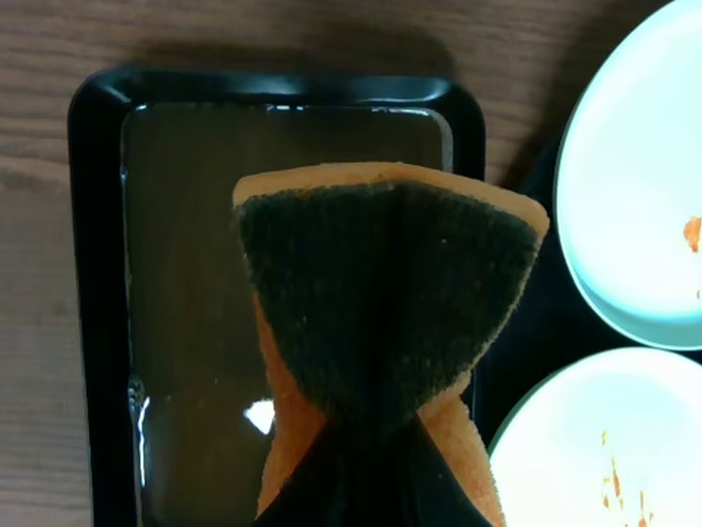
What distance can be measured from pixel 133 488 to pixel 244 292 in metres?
0.125

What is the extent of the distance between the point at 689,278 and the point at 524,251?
0.794 feet

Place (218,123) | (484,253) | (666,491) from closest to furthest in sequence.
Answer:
1. (484,253)
2. (218,123)
3. (666,491)

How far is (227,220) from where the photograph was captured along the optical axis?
25.5 centimetres

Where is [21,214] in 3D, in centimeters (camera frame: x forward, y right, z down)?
(25.5, -17.3, -2.6)

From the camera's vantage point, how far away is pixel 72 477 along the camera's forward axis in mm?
272

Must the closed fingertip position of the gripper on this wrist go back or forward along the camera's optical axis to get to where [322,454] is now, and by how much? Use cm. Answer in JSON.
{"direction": "back", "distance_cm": 2.2}

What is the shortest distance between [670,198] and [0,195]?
357mm

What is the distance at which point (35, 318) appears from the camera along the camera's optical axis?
261mm

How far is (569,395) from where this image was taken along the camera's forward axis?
0.258m

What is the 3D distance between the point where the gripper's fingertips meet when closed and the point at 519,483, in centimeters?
21.3

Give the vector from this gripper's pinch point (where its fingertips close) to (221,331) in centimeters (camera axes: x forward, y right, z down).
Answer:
(16.7, -7.4, 0.3)

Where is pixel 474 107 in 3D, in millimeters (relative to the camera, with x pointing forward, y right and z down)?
(216, 57, -72)

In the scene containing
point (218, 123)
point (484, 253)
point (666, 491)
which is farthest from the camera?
point (666, 491)

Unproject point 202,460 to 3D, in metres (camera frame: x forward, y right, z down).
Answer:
(0.269, -0.083, 0.110)

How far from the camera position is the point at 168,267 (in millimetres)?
256

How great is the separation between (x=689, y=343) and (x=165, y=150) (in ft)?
1.000

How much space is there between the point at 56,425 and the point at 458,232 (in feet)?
0.914

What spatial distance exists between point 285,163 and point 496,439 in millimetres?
188

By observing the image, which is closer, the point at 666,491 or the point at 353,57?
the point at 353,57

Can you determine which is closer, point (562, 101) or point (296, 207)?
point (296, 207)

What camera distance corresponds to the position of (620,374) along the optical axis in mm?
258

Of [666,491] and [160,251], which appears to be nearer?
[160,251]

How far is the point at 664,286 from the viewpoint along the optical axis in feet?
0.846

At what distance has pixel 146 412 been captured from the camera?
0.264 metres

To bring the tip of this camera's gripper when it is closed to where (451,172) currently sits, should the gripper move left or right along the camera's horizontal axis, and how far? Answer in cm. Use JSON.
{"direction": "right", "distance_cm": 5.1}

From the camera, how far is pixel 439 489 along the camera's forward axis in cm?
6.3
